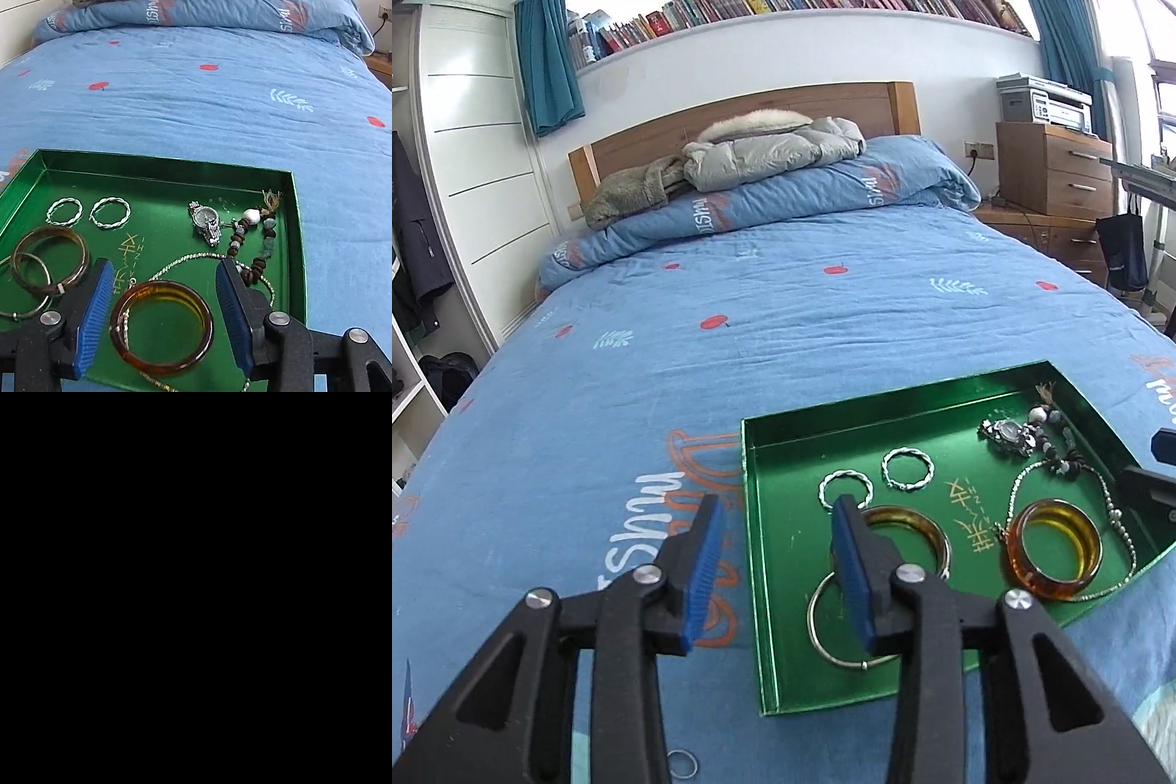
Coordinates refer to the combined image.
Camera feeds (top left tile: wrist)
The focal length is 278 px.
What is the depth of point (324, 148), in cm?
34.9
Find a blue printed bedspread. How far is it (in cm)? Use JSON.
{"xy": [203, 102], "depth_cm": 45.7}
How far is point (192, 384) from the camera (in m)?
0.159
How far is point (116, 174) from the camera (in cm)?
31.8
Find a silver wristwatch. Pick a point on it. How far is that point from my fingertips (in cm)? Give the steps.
Where the fingertips would meet: pixel (166, 268), depth: about 12.9 cm
Silver wristwatch: pixel (205, 225), depth: about 24.4 cm
Forward = object depth - fingertip depth = 24.4 - 12.9 = 11.5 cm
Right of the fingertips: about 3.5 cm
Down from the fingertips: about -0.7 cm
Total distance = sqrt(forward^2 + right^2 + down^2) = sqrt(11.5^2 + 3.5^2 + (-0.7)^2) = 12.0 cm
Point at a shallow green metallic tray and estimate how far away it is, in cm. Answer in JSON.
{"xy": [158, 167], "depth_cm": 29.7}
